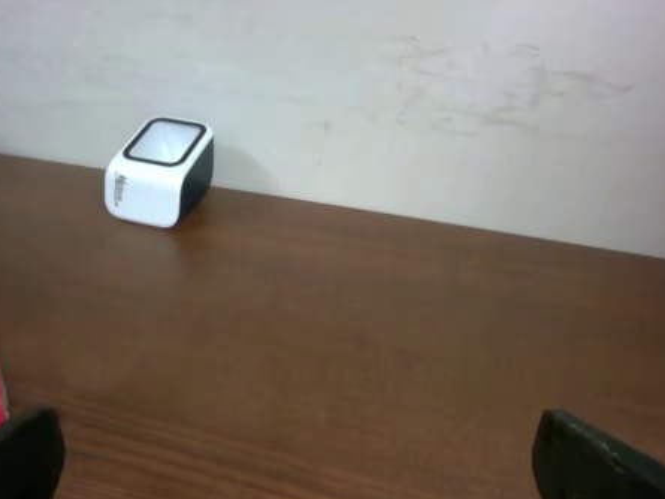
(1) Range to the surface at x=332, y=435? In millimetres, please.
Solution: 307 mm
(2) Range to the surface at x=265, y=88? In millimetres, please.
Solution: 575 mm
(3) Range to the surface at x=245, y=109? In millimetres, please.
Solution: 590 mm
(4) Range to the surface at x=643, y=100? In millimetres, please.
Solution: 537 mm
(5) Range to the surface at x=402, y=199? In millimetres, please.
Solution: 620 mm
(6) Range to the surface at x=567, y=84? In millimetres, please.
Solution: 537 mm
